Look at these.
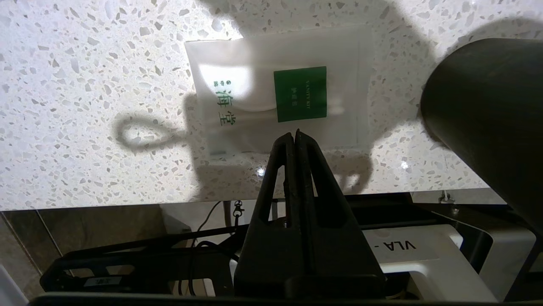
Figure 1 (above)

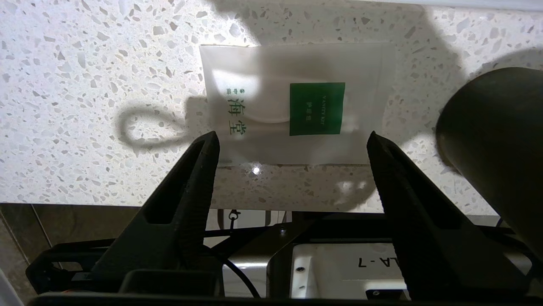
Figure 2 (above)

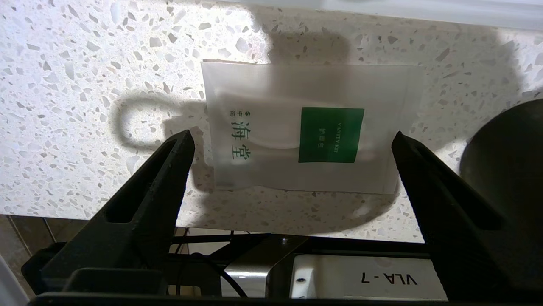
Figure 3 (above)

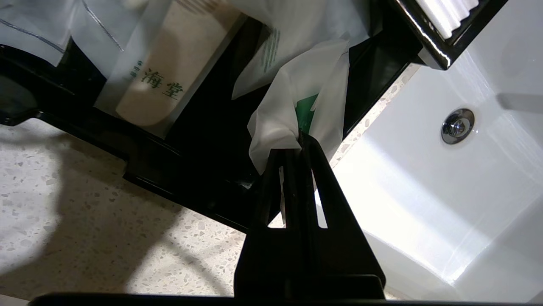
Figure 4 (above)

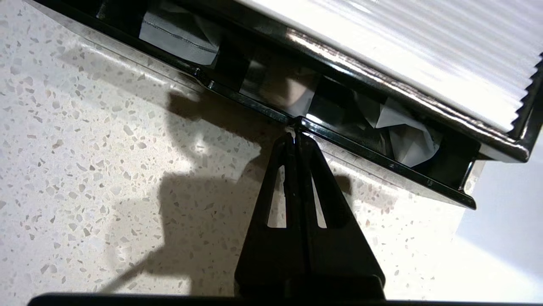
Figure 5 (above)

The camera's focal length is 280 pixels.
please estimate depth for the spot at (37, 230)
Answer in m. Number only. 0.164
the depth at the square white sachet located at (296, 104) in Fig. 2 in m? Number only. 0.149
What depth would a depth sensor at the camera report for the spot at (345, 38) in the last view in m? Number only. 0.107
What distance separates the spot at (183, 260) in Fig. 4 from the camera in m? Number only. 0.217
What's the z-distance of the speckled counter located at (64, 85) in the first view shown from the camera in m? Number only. 0.154
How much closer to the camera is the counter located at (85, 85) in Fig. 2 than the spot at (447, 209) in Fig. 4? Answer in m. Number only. 0.334
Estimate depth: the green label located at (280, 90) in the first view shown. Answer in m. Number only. 0.153
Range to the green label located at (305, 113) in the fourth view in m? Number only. 0.136
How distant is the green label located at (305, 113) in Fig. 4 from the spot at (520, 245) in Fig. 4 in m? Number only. 0.561
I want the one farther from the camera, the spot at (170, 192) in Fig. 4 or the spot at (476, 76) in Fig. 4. spot at (476, 76) in Fig. 4
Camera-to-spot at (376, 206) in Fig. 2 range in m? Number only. 0.190
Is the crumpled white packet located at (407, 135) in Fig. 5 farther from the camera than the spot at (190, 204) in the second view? yes
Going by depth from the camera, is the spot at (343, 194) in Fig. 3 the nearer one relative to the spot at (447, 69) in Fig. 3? no
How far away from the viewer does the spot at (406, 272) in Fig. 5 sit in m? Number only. 0.175
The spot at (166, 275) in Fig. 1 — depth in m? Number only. 0.334
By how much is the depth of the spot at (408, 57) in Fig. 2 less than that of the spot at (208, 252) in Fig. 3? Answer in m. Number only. 0.180
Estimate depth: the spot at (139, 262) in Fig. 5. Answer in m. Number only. 0.167
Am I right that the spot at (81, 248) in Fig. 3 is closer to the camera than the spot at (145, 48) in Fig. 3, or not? yes
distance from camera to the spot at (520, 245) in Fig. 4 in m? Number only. 0.471
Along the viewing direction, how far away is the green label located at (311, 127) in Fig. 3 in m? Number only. 0.133
